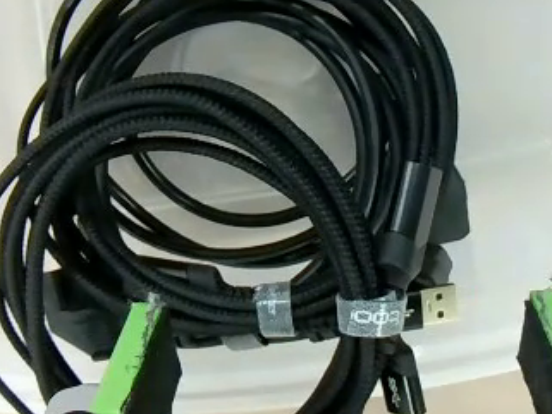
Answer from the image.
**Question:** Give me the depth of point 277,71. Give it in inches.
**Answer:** 11.2 in

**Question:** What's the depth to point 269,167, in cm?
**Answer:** 18.6 cm

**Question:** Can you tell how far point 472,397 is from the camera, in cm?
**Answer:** 33.6 cm

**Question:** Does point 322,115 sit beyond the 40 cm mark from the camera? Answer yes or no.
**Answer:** no

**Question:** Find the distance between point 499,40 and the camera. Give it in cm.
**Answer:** 27.1 cm

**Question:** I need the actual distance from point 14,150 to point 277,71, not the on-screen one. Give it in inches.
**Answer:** 5.5 in

